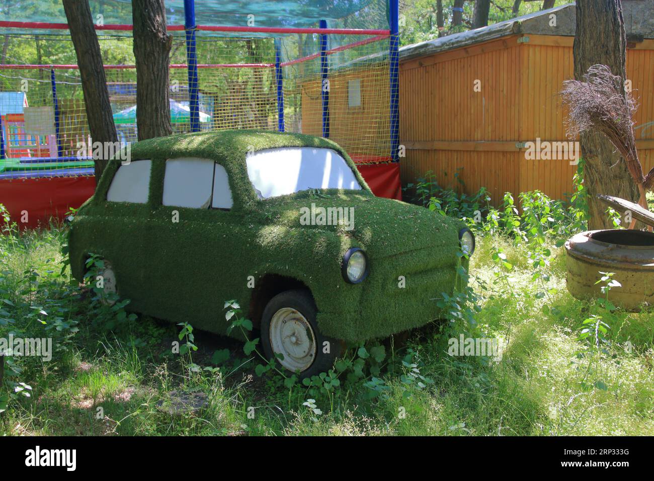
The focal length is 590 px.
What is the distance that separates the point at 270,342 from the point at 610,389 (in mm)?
2468

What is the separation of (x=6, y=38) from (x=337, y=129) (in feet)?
62.3

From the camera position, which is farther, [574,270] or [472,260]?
[472,260]

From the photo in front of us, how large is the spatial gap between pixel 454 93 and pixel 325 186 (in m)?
6.40

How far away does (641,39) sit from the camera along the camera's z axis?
1016cm

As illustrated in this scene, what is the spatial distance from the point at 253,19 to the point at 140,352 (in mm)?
10432

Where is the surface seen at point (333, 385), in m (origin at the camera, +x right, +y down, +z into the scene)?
(0.04, 1.03, 4.22)

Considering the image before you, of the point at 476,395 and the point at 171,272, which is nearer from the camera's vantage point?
the point at 476,395

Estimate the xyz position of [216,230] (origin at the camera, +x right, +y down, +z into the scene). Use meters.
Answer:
(-0.93, -0.08, 4.96)

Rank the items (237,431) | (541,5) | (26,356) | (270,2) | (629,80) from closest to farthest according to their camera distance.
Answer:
(237,431) < (26,356) < (629,80) < (270,2) < (541,5)

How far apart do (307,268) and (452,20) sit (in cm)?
2550

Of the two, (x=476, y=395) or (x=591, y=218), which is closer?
(x=476, y=395)

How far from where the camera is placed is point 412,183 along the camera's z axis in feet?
39.7

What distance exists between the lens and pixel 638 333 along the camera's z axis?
16.5 ft

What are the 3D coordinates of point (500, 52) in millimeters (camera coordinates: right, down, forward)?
(2883, -3125, 9836)

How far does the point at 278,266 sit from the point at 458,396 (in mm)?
1595

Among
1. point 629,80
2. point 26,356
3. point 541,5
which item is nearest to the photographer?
point 26,356

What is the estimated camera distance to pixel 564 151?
9758 mm

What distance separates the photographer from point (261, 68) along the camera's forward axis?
1789cm

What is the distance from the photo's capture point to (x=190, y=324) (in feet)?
17.0

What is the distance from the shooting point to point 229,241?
4.83 metres

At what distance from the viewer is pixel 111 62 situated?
31438 millimetres

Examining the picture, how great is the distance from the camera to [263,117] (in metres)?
15.3
